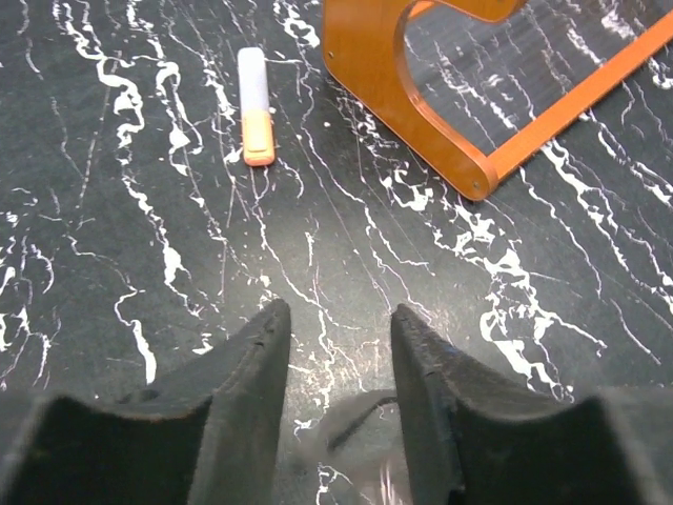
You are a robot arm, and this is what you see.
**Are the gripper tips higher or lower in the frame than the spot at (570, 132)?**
lower

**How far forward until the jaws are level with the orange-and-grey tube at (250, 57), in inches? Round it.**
12in

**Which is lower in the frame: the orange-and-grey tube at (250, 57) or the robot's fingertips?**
the robot's fingertips

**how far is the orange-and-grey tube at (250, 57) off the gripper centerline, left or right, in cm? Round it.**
left 8cm

